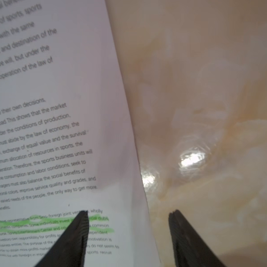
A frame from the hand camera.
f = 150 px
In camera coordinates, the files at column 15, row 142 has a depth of 11 cm.
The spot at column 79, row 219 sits 8 cm from the camera.
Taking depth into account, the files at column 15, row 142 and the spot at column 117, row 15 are 11 cm apart.
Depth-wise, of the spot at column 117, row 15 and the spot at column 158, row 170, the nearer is the spot at column 117, row 15.
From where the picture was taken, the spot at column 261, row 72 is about 9 cm away.
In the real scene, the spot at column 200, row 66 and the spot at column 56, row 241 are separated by 11 cm, point to point.
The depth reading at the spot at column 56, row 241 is 7 cm.
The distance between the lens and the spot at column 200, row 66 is 9 cm.
